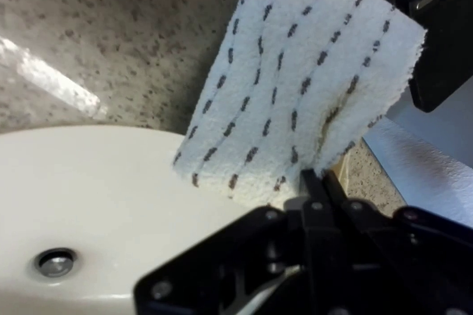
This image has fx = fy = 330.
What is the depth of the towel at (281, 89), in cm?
17.6
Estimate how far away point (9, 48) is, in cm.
17.8
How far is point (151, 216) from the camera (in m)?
0.292
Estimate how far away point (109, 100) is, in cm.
21.7
